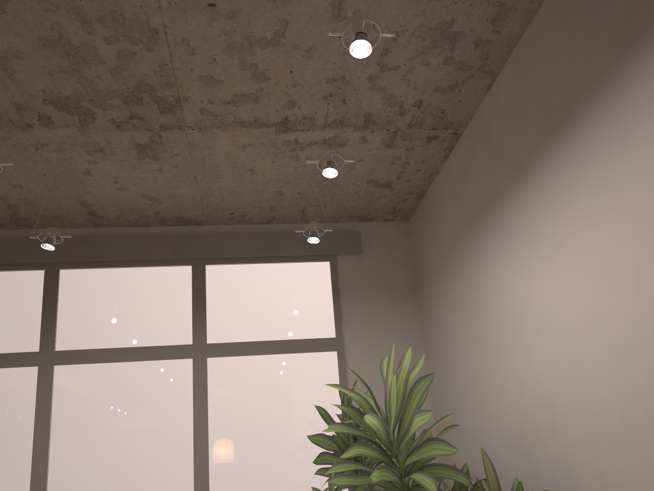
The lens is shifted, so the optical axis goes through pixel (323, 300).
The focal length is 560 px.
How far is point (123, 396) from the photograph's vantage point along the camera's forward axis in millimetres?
3811

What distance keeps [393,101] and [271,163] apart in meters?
0.87

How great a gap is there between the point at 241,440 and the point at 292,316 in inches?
37.1

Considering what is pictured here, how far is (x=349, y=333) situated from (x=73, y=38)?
8.31ft

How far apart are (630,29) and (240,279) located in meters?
2.90

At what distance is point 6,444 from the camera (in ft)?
11.9

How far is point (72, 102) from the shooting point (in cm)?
275

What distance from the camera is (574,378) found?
2230 millimetres

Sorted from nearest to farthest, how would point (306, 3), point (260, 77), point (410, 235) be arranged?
point (306, 3), point (260, 77), point (410, 235)

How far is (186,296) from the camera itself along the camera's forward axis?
4.05 m

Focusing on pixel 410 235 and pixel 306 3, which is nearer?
pixel 306 3

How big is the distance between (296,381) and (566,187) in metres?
2.32

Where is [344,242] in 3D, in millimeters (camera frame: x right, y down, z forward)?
(164, -436, 4264)

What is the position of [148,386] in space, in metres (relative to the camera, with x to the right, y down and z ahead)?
(-1.19, 0.59, 3.85)

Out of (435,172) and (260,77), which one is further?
(435,172)

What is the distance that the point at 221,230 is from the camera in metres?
4.23

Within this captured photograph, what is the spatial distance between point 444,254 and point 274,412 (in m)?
1.57

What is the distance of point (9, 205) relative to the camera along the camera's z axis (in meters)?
3.70

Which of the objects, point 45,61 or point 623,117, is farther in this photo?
point 45,61

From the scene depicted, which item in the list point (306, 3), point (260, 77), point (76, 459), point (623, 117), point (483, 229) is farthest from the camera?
point (76, 459)

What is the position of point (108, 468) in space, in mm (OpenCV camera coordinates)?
(-1398, 1097, 3670)

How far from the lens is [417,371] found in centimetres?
242

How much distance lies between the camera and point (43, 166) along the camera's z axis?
3.28 metres
